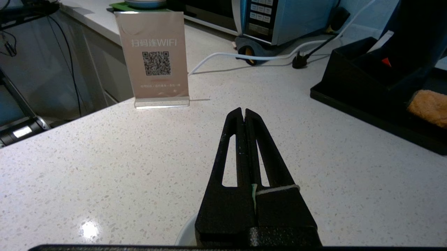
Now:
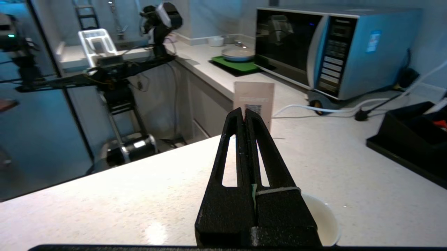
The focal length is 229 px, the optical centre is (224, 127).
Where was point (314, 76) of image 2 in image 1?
[241, 17]
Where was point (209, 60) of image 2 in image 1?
[108, 8]
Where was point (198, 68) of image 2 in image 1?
[91, 18]
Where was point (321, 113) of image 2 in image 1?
[254, 63]
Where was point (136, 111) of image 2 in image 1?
[8, 85]
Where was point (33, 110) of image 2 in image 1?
out of view
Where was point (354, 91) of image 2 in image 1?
[289, 33]
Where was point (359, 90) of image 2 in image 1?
[293, 32]
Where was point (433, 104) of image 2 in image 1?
[375, 40]
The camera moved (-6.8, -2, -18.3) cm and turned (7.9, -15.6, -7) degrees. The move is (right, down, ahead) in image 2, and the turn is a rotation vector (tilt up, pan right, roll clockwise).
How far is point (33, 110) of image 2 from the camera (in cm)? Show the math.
Same point in image 1: out of view, so can't triangulate
Depth ≈ 133.4 cm
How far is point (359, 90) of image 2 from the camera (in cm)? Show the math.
Same point in image 1: (293, 32)
Lens distortion: small
With the camera's turn undone = (293, 32) rotated by (-7.9, 15.6, 7) degrees = (374, 71)
Shift in y = 71 − 90 = -19 px
Pixels from centre = 71 − 127 = -56 px
Depth = (focal length × move down − pixels from centre × move ahead) / shift = (229 × (-2) − (-56) × (-18.3)) / (-19) = (-458 − 1024.8) / (-19) = -1482.8 / (-19) = 78.0 cm
